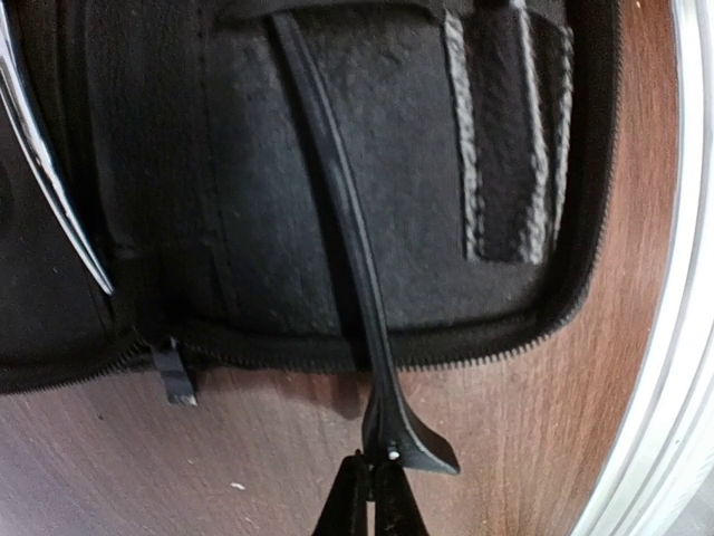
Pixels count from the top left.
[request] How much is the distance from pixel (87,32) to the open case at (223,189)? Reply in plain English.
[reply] Around 4.8 cm, point to point.
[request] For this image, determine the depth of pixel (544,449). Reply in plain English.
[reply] It's roughly 12.5 cm from the lens.
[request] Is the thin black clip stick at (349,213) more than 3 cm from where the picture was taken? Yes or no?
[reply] yes
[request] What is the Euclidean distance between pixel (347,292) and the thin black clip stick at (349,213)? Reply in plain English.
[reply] That's roughly 1.8 cm.
